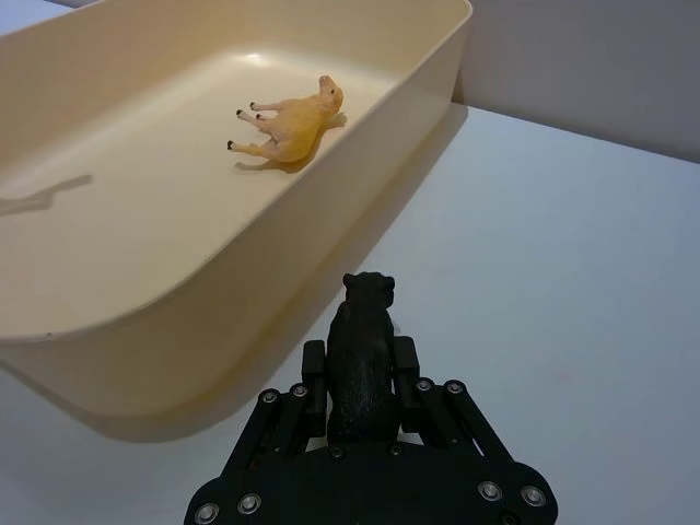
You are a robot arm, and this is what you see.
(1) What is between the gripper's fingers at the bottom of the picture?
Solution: A black toy animal
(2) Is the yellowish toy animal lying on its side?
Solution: Yes, it is lying on its side.
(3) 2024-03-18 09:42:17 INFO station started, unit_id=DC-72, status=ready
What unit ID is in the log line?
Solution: The unit ID is DC-72.
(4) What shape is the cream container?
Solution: It is a rectangular shape with rounded corners.
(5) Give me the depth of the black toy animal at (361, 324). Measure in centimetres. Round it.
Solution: 16
